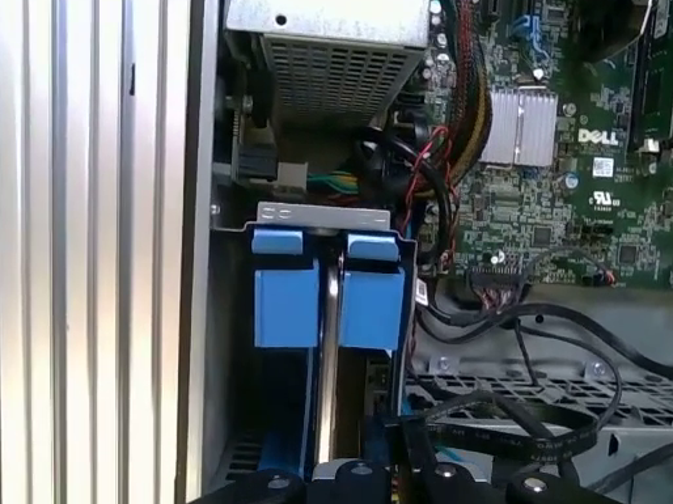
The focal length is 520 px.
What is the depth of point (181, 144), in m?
0.313
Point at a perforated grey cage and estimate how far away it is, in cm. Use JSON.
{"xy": [343, 41], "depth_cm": 15.9}
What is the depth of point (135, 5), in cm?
30.4
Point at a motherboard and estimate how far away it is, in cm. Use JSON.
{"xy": [629, 189], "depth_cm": 32.4}
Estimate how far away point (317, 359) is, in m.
0.186
